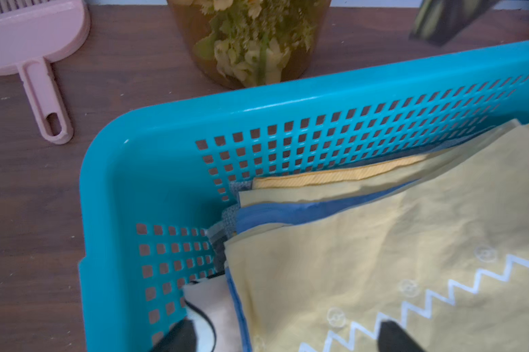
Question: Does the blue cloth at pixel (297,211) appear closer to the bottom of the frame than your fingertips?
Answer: No.

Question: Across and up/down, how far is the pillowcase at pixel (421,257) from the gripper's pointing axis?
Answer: Move the gripper 0.095 m right and 0.028 m down.

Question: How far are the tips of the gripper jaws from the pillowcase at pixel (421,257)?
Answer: Around 0.117 m, I'd say.

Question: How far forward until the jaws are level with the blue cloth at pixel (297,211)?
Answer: 0.087 m.

